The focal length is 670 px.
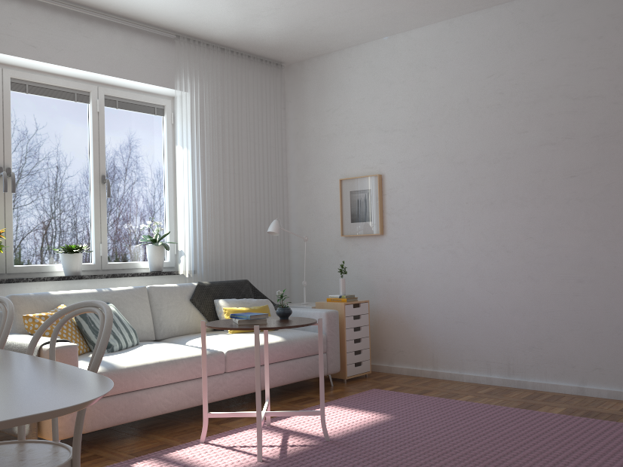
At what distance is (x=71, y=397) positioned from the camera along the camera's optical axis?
4.25 feet

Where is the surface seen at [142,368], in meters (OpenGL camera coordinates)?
(-0.98, -0.79, -3.85)

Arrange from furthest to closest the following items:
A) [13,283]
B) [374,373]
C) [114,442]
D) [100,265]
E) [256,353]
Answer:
[374,373], [100,265], [13,283], [114,442], [256,353]

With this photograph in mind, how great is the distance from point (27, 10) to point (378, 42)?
9.40 ft

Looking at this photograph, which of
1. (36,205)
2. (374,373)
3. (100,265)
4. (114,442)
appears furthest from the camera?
(374,373)

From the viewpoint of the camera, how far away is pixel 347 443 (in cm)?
362

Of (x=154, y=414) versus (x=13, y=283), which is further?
(x=13, y=283)

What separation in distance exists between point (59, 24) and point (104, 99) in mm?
688

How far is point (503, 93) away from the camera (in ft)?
16.9

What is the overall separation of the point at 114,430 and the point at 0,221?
1.71m

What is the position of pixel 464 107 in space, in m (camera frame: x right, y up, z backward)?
(1.21, 1.00, -5.34)

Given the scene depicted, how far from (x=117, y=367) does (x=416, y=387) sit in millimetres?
2387

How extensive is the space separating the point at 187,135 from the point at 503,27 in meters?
2.63

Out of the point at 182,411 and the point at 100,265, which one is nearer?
the point at 182,411

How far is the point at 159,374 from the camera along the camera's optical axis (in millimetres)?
3921

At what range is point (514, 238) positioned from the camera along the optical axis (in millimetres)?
5073

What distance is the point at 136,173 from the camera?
553cm

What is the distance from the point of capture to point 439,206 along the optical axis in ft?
18.0

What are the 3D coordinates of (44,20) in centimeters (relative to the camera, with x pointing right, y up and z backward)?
(-189, 150, -468)

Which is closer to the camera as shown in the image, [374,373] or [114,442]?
[114,442]

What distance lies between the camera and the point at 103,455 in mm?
3521

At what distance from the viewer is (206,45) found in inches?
226

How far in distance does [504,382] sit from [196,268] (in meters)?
2.60
